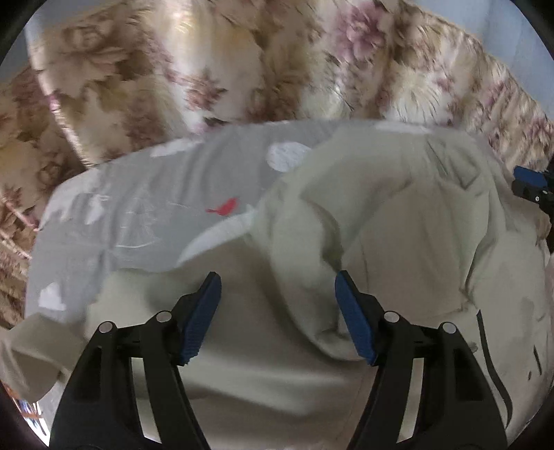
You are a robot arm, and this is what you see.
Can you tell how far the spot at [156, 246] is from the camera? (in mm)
183mm
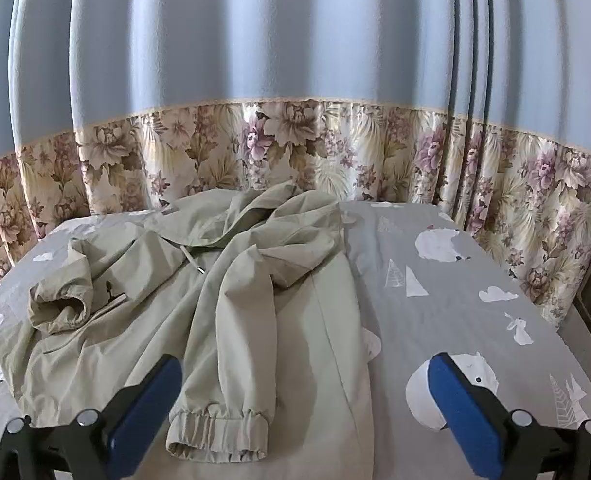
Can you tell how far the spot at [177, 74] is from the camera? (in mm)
581mm
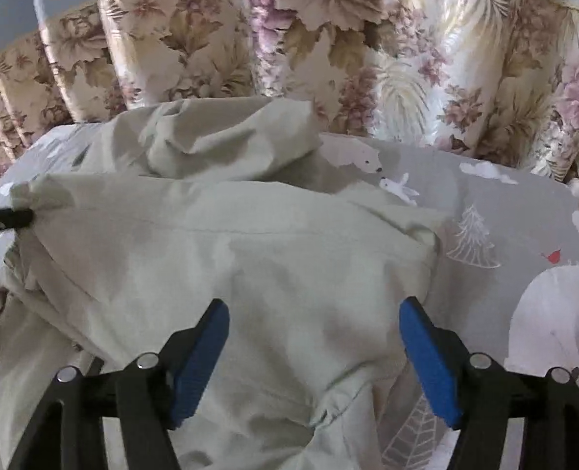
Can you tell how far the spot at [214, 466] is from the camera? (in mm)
132mm
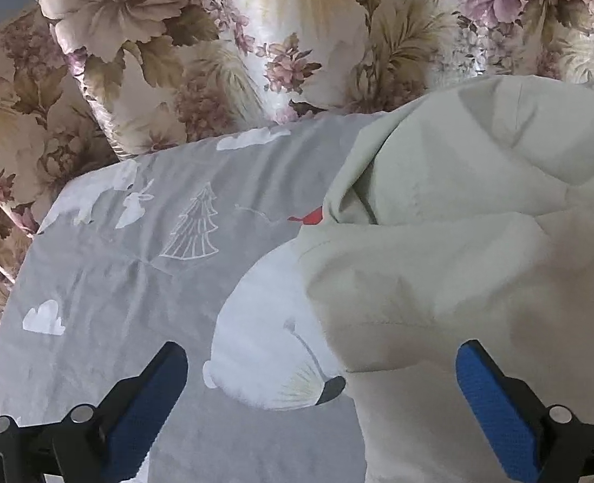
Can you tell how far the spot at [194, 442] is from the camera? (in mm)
160mm
